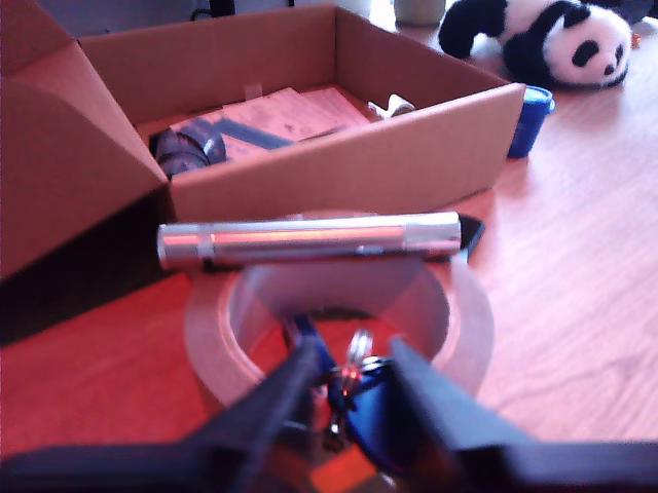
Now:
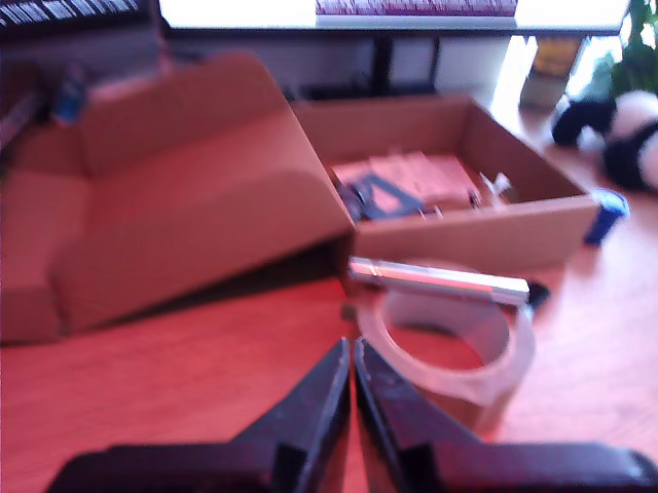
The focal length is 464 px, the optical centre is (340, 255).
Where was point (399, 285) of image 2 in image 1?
[255, 254]
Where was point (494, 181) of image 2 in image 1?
[386, 107]
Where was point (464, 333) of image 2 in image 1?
[379, 309]
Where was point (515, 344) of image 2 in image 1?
[459, 311]
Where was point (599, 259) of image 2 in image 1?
[531, 173]
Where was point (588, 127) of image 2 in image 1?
[480, 35]
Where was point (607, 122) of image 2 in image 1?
[500, 20]
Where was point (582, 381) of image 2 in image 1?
[557, 338]
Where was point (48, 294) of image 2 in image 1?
out of view
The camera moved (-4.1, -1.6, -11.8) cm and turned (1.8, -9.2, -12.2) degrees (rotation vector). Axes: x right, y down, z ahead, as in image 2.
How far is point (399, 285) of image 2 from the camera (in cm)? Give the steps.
In image 1: (255, 254)
Lens distortion: small
With the camera's turn undone = (255, 254) rotated by (-1.8, 9.2, 12.2) degrees = (330, 259)
Disparity in x = 330 - 399 = -69 px
Pixels from centre = 330 - 340 = -10 px
Depth = (focal length × move right - pixels from centre × move ahead) / disparity = (464 × (-4.1) - (-10) × (-11.8)) / (-69) = (-1902.4 - 118) / (-69) = -2020.4 / (-69) = 29.3 cm
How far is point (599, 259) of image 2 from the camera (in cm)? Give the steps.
In image 1: (531, 173)
Lens distortion: small
With the camera's turn undone = (531, 173) rotated by (-1.8, 9.2, 12.2) degrees = (637, 235)
Disparity in x = 637 - 599 = 38 px
Pixels from centre = 637 - 340 = 297 px
Depth = (focal length × move right - pixels from centre × move ahead) / disparity = (464 × (-4.1) - 297 × (-11.8)) / 38 = (-1902.4 - (-3504.6)) / 38 = 1602.2 / 38 = 42.2 cm
